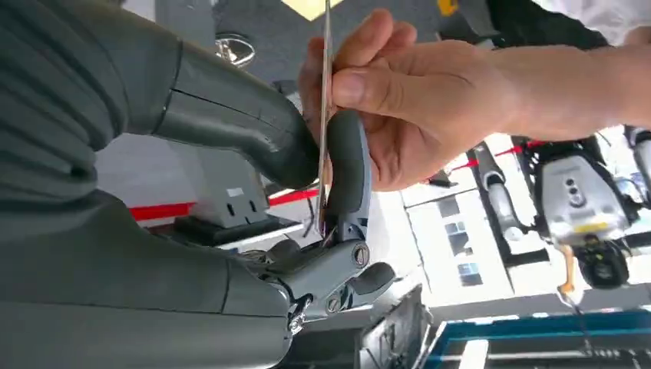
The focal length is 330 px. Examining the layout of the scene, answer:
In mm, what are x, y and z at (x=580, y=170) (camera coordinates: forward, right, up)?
(1394, 1080, 70)

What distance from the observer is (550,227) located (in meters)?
1.47

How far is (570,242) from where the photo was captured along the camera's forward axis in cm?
144.1

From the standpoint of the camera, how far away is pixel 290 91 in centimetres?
250.9

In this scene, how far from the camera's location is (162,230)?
1.08m

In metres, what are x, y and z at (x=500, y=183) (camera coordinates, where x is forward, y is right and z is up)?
(1.609, 0.847, 0.017)

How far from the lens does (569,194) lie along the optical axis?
1.41 metres

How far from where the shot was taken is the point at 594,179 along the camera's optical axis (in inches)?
54.00

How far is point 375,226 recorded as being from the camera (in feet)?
15.84

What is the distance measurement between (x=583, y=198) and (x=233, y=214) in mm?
1418

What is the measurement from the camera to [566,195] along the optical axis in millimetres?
1417

